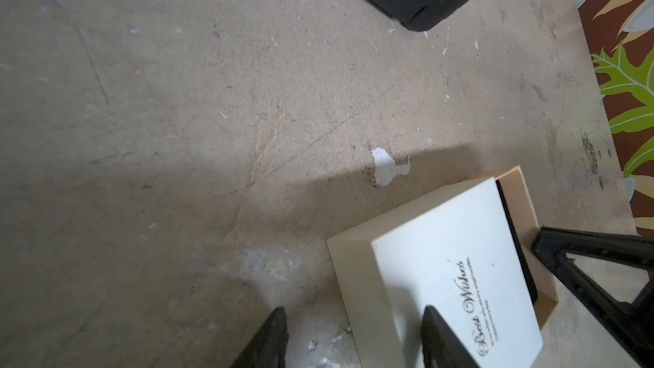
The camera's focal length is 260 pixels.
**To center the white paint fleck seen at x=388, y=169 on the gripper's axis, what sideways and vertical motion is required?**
Move the gripper 18 mm to the right and 25 mm up.

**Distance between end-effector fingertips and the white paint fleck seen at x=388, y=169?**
Something like 79 mm.

